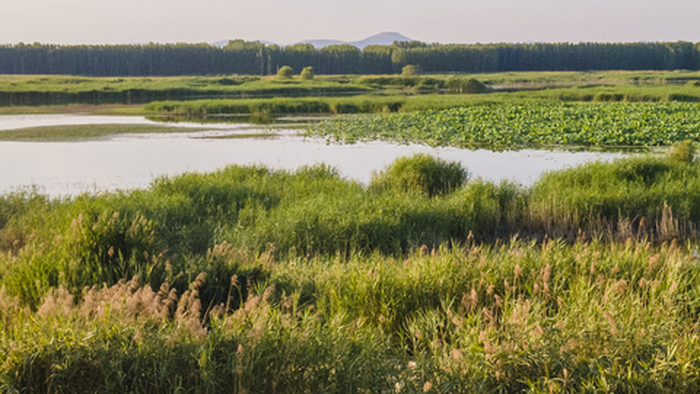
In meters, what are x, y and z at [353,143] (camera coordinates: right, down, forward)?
(0.19, -2.21, 33.26)

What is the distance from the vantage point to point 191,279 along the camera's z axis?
390 inches

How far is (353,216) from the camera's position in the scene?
50.1 feet

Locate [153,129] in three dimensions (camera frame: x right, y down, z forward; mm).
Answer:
(-9893, -3518, 41957)

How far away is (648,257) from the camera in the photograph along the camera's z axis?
1002cm

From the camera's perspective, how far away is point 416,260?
10595mm

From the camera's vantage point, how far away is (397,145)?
108 ft

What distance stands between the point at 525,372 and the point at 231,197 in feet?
38.6

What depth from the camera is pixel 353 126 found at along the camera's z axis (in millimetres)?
40967

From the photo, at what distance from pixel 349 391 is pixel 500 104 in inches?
1749

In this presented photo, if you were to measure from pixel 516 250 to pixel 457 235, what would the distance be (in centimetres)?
583

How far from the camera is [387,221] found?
15259mm

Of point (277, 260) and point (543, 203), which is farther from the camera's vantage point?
point (543, 203)

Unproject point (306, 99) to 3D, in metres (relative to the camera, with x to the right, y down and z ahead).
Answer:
(-2.97, -6.89, 57.15)

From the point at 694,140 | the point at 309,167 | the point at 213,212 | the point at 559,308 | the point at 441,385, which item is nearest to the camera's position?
the point at 441,385

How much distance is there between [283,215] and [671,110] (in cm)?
3368

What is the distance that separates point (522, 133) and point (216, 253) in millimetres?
26006

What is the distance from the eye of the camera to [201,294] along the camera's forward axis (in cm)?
1021

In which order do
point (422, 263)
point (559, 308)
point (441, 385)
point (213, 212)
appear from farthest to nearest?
point (213, 212), point (422, 263), point (559, 308), point (441, 385)

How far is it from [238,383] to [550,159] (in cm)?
2224

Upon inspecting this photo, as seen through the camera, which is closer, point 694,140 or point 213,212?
point 213,212

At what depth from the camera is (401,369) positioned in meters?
6.98

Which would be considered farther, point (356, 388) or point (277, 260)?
point (277, 260)
